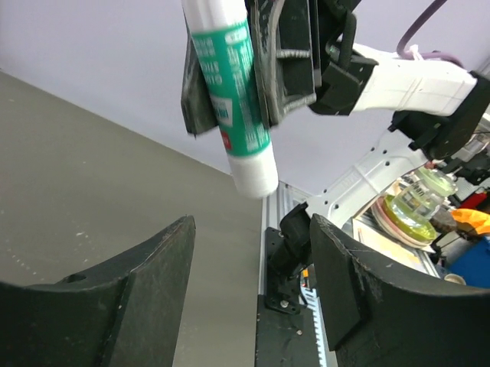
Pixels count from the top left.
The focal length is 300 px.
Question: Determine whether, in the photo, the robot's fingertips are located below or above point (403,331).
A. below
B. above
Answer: B

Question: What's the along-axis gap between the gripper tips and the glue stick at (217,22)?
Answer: 0.013 meters

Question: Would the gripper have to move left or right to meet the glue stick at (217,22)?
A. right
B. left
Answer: B

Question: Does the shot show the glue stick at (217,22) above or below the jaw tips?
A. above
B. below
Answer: A

